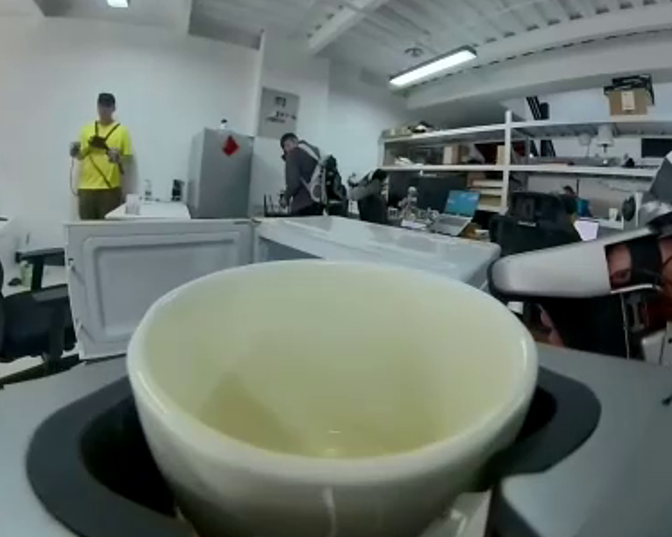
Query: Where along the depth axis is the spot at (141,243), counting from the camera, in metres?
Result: 0.416 m
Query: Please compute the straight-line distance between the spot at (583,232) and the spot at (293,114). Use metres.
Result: 3.105 m
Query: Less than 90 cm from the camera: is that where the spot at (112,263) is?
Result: yes
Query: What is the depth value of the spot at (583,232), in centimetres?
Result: 164.4 cm
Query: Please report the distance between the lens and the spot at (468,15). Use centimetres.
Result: 176.0 cm
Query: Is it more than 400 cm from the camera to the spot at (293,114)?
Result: no
